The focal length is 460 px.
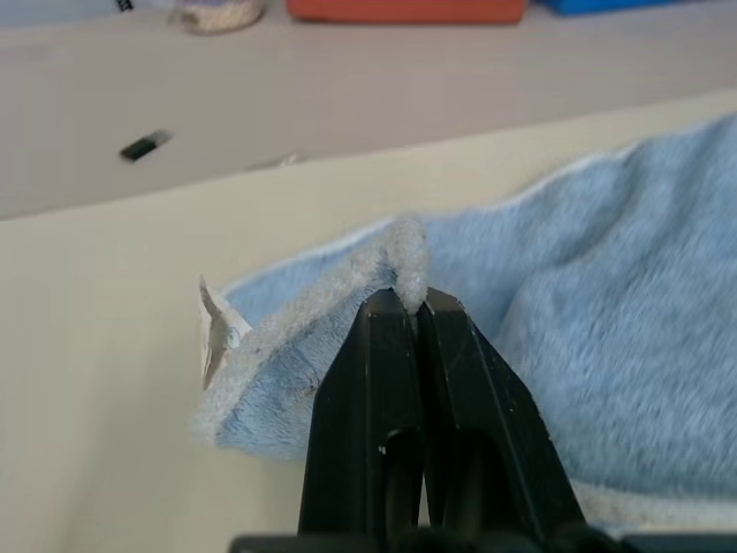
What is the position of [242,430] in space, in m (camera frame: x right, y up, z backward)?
(-0.028, -0.034, -0.101)

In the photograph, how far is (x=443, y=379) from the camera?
0.216 ft

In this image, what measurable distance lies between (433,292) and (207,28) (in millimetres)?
497

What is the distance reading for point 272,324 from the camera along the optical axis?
101mm

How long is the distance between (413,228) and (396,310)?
2.6 centimetres

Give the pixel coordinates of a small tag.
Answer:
(211, 336)

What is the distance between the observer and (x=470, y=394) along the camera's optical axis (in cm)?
6.4

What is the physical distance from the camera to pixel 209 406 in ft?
0.33

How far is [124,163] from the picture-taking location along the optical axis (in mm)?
335

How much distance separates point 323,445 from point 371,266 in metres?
0.05

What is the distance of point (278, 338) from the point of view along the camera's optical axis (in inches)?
3.87

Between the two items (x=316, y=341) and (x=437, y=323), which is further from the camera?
(x=316, y=341)

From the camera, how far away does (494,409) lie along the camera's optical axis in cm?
6.3

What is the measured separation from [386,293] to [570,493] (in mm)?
46

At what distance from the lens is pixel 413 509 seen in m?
0.07

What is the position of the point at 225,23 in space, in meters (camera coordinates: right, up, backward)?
(-0.150, 0.270, -0.468)
